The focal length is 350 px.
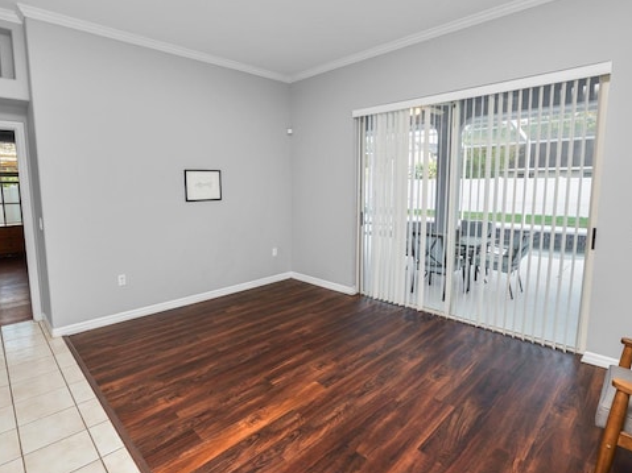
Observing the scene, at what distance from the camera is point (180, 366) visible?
2972 mm

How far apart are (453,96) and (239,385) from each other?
3359 mm

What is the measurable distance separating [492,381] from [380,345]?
3.10 feet

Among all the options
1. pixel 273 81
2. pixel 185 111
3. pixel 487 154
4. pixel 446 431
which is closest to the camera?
pixel 446 431

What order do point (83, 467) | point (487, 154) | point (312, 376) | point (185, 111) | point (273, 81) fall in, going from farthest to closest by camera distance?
point (273, 81) → point (185, 111) → point (487, 154) → point (312, 376) → point (83, 467)

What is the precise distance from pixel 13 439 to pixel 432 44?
4740 millimetres

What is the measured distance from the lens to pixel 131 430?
2.22 m

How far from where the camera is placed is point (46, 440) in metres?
2.11

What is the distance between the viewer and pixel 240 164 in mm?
4788

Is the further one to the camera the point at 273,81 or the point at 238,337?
the point at 273,81

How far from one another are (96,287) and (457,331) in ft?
12.4

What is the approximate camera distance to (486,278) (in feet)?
12.0

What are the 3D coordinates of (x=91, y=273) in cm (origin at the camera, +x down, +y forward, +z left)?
(38, 362, 237)

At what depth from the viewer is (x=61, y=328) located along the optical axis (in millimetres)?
3494

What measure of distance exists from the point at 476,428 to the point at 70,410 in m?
2.70

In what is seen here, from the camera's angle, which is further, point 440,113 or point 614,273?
point 440,113

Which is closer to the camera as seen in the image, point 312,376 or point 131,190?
point 312,376

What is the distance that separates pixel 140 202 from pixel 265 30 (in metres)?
2.31

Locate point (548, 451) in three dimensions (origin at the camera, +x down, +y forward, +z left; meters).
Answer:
(1.23, 2.11, -1.32)

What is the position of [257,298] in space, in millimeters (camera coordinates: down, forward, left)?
(816, 4673, 785)

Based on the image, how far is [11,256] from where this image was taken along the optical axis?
7.31 m

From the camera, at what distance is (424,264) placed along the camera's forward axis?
4062 mm

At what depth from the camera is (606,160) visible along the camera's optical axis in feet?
9.37
